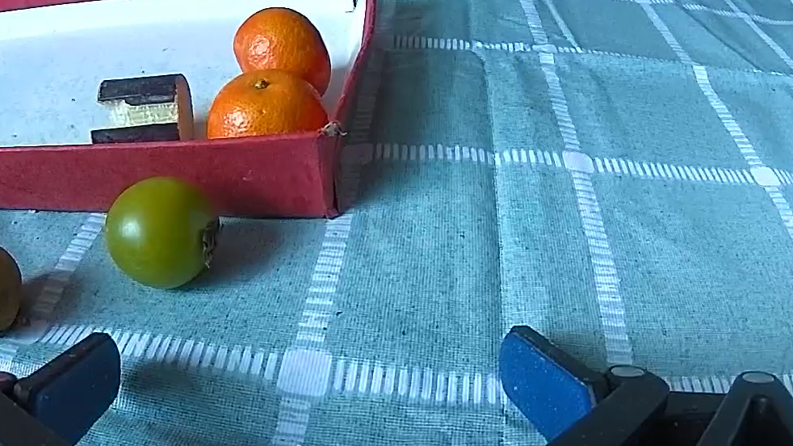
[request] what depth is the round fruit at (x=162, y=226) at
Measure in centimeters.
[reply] The round fruit at (x=162, y=226) sits about 17.0 cm away.
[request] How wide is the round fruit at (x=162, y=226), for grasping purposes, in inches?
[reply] It measures about 1.3 in.
